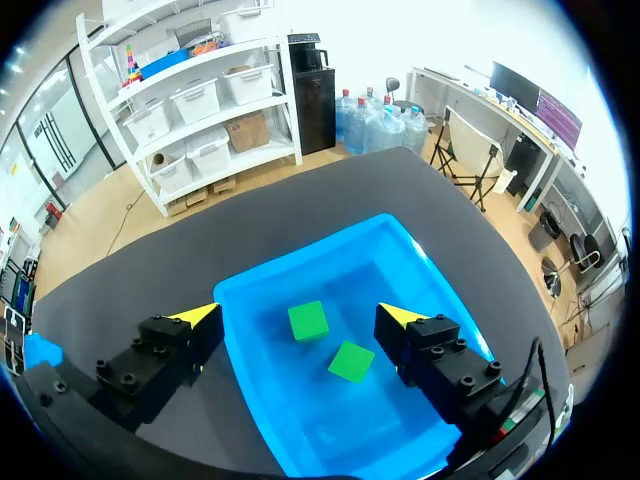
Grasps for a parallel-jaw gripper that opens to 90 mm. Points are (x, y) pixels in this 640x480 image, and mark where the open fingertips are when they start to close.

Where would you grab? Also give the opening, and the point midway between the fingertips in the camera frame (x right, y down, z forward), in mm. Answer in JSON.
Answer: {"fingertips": [[283, 331], [336, 317]], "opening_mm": 52, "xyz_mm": [3, 87, 187]}

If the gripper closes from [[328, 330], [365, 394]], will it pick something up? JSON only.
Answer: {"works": false, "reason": "blocked"}

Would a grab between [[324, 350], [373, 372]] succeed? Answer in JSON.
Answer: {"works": true}

